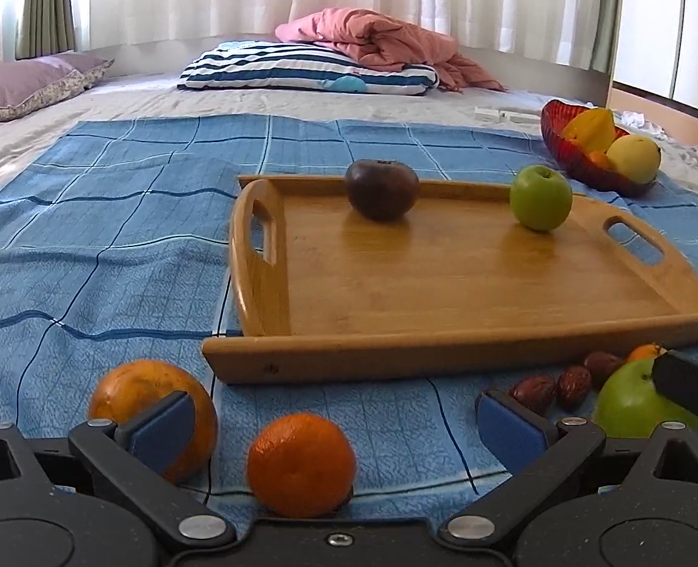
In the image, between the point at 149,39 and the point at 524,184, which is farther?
the point at 149,39

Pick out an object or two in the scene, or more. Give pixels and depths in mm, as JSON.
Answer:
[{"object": "green apple", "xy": [541, 197], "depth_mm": 375}, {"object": "small orange", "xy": [300, 465], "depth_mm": 151}, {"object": "blue checked cloth", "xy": [35, 266], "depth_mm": 294}, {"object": "wooden tray", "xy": [465, 290], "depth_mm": 303}, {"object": "dark purple fruit", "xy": [382, 189], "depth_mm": 368}, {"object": "larger orange", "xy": [137, 384], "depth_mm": 157}]

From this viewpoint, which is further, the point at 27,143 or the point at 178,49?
the point at 178,49

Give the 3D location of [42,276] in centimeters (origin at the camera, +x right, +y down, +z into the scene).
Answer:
(-22.5, -0.5, 28.3)

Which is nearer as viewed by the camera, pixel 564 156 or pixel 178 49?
pixel 564 156

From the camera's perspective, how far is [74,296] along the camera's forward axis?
0.884 feet

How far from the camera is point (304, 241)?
13.57 inches

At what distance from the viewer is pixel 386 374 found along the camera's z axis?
8.90 inches

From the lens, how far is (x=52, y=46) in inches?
48.51

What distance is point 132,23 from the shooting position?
1.398 metres

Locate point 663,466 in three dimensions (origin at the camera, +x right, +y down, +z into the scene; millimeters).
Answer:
(69, 40, 77)

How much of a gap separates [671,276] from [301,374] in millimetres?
316

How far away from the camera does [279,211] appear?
381mm

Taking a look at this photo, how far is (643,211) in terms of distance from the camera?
0.500 m

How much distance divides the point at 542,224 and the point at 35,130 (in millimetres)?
862

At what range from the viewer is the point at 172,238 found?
330 millimetres

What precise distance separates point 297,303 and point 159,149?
1.213 ft

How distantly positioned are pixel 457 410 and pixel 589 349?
0.097m
